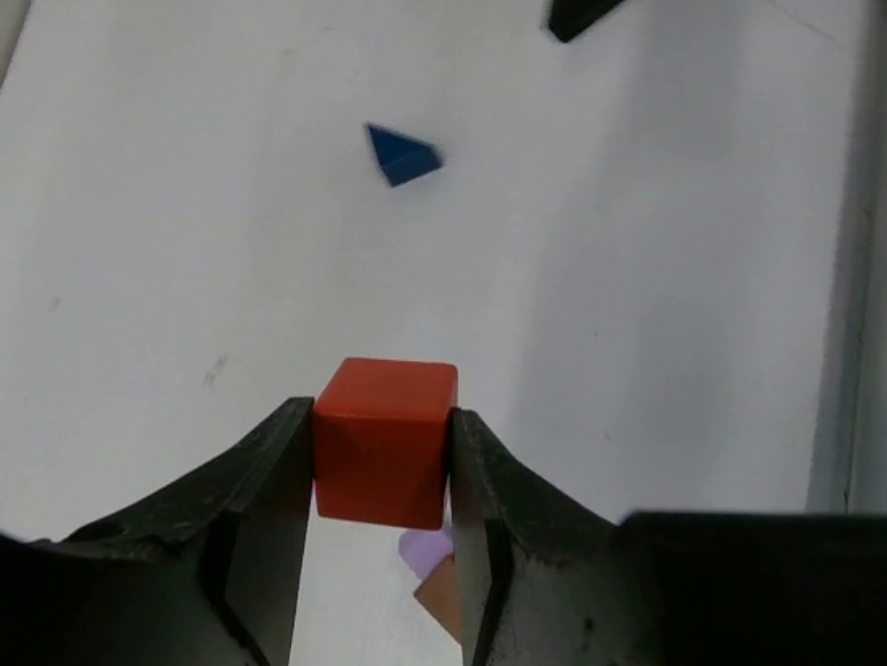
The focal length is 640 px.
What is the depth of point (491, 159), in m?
0.44
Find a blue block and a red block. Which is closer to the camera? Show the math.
Blue block: pixel (403, 157), depth ≈ 42.7 cm
Red block: pixel (382, 410), depth ≈ 13.5 cm
Comparison: 13.5 < 42.7
Closer to the camera: red block
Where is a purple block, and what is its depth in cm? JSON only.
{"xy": [423, 548], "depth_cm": 36.8}
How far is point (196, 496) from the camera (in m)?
0.09
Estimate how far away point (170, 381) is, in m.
0.47
